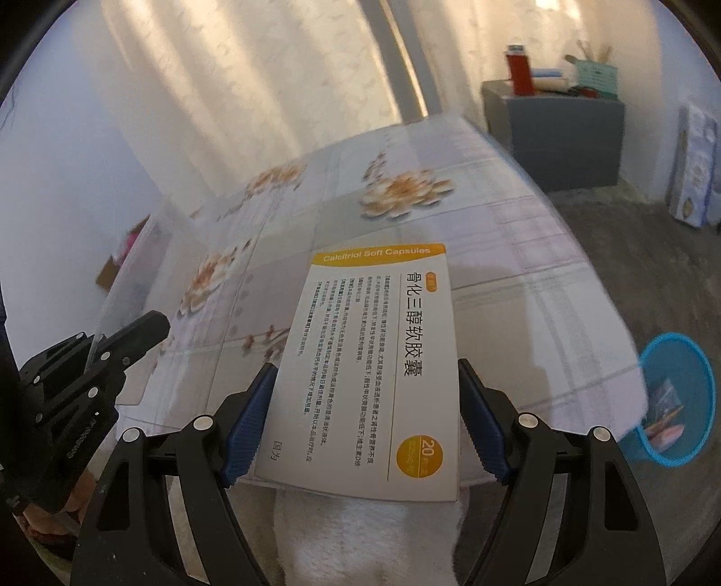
(1) How far off is the spot at 273,314 from whoever took this picture?
[a] 25.9 cm
[b] 16.8 cm
Solution: [a] 25.9 cm
(2) How far off is the spot at 240,276 from whoever took this picture?
[a] 15.2 cm
[b] 32.2 cm
Solution: [b] 32.2 cm
(3) How far off is the spot at 506,209 from whoever took this picture?
[a] 36.9 cm
[b] 24.0 cm
Solution: [b] 24.0 cm
(4) How far off is the spot at 288,222 from whoever took this picture?
[a] 36.0 cm
[b] 51.5 cm
Solution: [a] 36.0 cm
